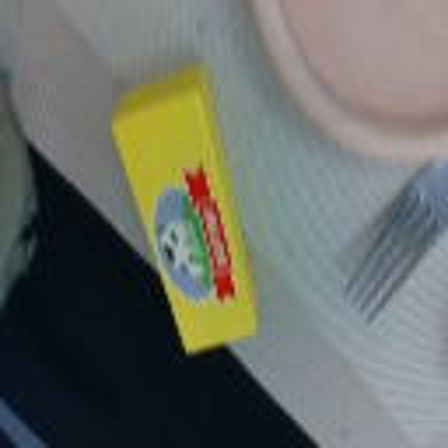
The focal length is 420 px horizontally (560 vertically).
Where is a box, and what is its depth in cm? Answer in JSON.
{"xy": [166, 134], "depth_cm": 16.0}
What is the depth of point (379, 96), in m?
0.162
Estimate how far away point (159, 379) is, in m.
0.233
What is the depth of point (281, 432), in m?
0.254
